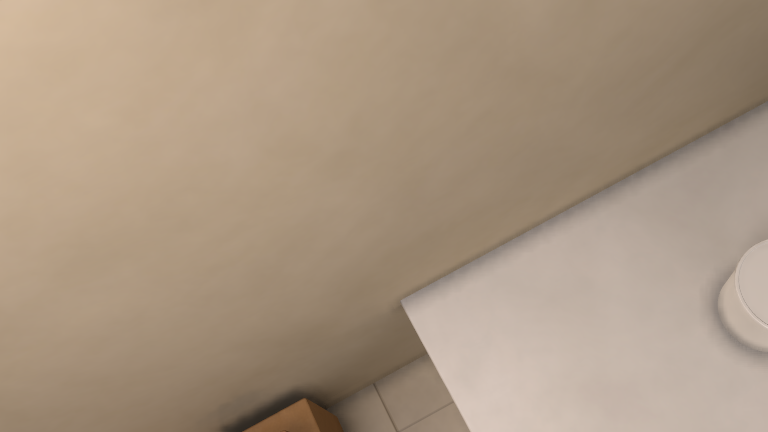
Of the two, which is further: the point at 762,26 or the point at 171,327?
the point at 762,26

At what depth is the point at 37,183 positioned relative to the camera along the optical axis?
2.153 feet

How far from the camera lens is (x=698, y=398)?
1233 mm

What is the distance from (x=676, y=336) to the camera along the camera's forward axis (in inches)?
50.60

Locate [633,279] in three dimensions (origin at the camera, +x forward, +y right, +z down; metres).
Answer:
(1.345, 0.508, 0.129)

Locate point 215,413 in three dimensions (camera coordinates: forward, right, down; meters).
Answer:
(1.454, -0.371, 0.435)

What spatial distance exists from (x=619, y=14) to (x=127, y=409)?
3.475ft

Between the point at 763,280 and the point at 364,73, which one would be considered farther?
the point at 763,280

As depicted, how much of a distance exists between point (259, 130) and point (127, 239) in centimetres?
21.7

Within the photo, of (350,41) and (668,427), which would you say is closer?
(350,41)

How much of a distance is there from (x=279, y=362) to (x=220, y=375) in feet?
0.447

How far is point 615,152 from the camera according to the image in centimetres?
129.1

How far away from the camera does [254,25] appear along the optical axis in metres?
0.620

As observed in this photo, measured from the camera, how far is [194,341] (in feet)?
3.646

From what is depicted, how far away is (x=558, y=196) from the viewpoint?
4.404 feet

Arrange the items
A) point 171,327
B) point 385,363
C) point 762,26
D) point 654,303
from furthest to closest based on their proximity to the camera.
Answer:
point 385,363 > point 654,303 > point 762,26 > point 171,327

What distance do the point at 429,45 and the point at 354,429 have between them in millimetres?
1320

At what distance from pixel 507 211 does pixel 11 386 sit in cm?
88.2

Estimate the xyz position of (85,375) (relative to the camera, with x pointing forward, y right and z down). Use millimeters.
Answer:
(1031, -466, 249)

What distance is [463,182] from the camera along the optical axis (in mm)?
1091

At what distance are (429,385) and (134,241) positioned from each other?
3.917ft

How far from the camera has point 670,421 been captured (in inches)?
48.23

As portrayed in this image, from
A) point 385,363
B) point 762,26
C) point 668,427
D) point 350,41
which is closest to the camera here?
point 350,41
